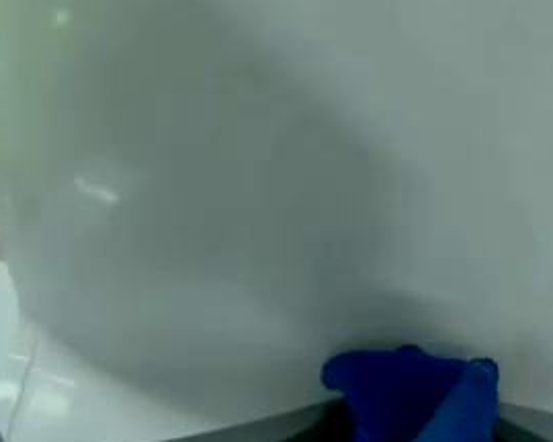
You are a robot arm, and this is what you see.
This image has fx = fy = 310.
Depth estimate for the point at column 275, row 211, please. (in centimetres) Roughly is fine.
=> 9
Would you say the point at column 189, row 70 lies more than 4.8 cm from where the camera is?
=> yes
How much distance separates the camera from the curved white inner wall near column 361, row 82 in centimetres? Roughly is fine.
=> 9
